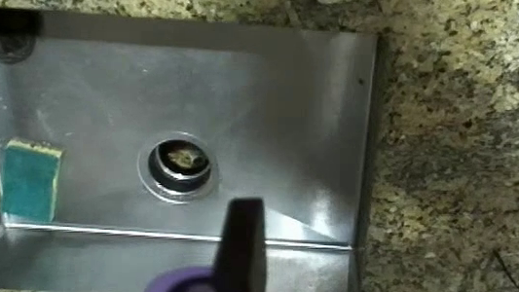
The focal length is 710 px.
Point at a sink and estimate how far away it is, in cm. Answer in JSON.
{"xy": [111, 88], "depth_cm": 94.5}
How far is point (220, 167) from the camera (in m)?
0.998
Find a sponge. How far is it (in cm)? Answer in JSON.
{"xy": [29, 182], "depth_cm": 100.6}
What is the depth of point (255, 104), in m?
0.948
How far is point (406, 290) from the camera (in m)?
0.899
